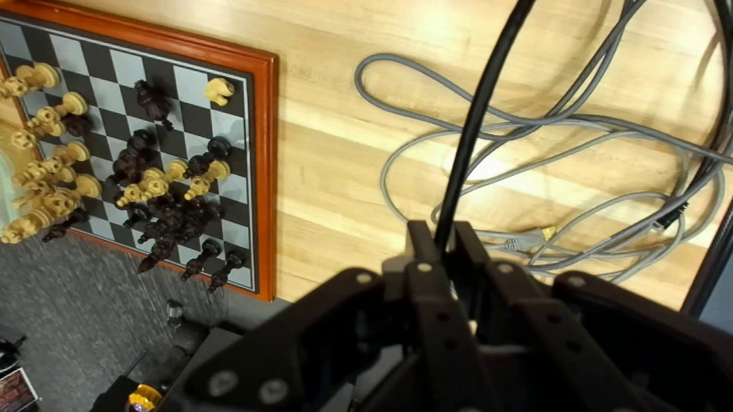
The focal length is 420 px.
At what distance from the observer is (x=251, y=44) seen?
420 millimetres

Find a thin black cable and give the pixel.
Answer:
[478,109]

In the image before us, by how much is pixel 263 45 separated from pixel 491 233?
1.000 feet

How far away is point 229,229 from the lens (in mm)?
548

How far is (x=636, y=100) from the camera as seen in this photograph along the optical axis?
1.144 ft

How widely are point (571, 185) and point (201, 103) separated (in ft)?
1.268

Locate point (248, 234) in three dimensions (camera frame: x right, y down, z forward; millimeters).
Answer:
(-153, 37, 542)

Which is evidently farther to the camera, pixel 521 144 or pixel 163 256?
pixel 163 256

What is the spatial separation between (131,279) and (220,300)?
21.09 inches

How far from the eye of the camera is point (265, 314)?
2121 mm

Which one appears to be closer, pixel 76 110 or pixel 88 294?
pixel 76 110

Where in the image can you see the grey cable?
[383,56]

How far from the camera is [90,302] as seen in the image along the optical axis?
2.530m

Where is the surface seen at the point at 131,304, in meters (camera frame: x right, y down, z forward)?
(-1.346, 0.563, 2.409)

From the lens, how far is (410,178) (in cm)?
45.2

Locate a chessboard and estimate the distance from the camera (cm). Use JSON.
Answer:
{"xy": [266, 172], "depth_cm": 48.3}

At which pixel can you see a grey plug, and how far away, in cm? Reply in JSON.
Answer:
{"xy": [524, 240], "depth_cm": 44.3}

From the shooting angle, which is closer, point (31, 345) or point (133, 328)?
point (133, 328)

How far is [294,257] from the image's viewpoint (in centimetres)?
57.4

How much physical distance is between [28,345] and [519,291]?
162.11 inches

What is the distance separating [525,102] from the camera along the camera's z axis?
37.7 cm
